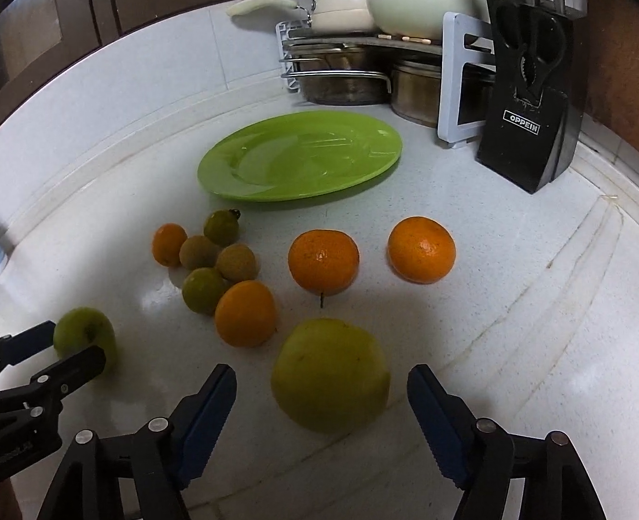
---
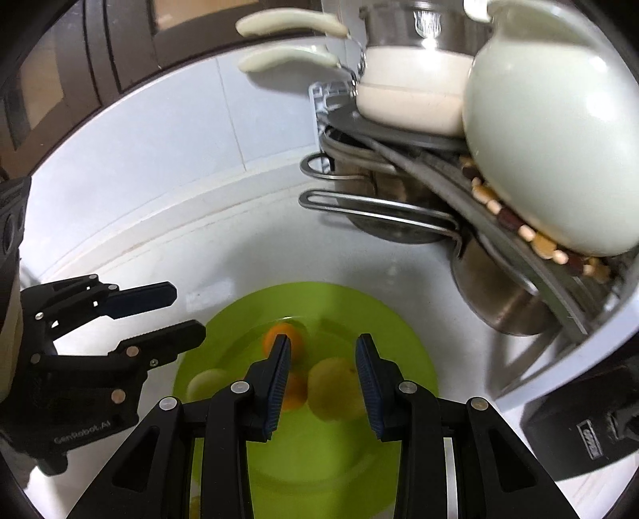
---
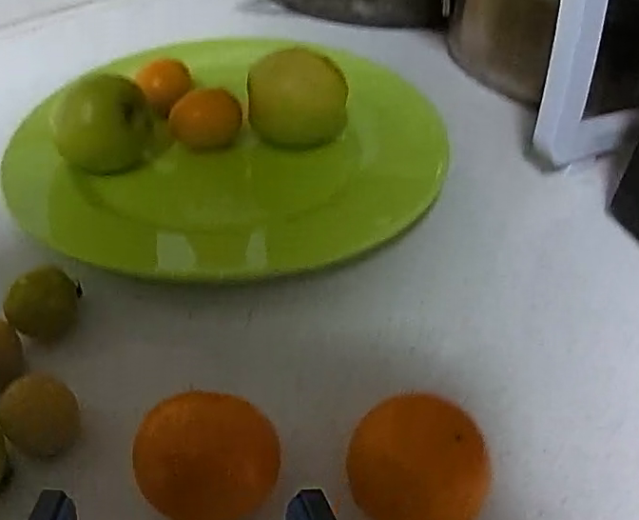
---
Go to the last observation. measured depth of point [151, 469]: 14.0 centimetres
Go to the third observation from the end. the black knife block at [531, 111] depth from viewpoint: 19.1 centimetres
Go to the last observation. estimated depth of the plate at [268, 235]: 23.4 centimetres
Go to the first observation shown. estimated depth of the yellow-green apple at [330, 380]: 9.4 centimetres
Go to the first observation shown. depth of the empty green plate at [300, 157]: 29.5 centimetres
